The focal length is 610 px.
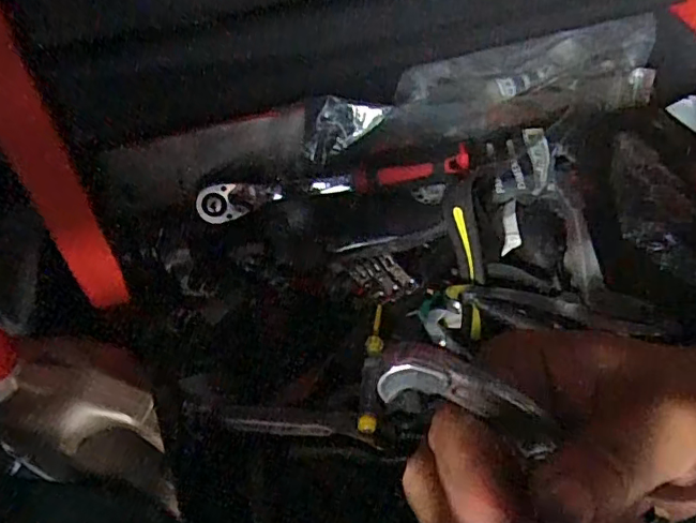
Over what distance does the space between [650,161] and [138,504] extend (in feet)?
1.82

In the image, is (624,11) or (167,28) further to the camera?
(624,11)

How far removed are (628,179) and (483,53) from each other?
177 millimetres

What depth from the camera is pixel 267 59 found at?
0.49 m

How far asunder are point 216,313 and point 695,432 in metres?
0.42

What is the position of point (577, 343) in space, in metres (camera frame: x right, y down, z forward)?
(0.081, 0.029, 0.212)

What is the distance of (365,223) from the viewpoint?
21.70 inches

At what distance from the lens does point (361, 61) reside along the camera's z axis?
51.2 centimetres

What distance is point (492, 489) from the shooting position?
159 millimetres

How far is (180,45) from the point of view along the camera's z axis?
470 mm

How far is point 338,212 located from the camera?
1.830ft

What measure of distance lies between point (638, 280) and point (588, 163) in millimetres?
115

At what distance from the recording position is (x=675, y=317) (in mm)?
490

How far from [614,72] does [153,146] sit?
47.0 centimetres

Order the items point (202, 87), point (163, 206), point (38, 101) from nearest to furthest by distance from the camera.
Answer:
point (38, 101) → point (202, 87) → point (163, 206)

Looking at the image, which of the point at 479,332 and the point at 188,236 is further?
the point at 188,236

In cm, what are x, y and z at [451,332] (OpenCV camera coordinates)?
(8.6, 5.9, 50.4)

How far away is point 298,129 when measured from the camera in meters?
0.56

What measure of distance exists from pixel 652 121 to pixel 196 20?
0.43 m

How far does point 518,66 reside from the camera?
24.52 inches

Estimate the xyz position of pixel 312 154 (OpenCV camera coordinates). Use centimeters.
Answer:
(-3.4, -10.1, 57.2)

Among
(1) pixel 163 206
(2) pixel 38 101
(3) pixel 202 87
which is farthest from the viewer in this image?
(1) pixel 163 206

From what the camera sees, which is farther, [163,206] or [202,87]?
[163,206]
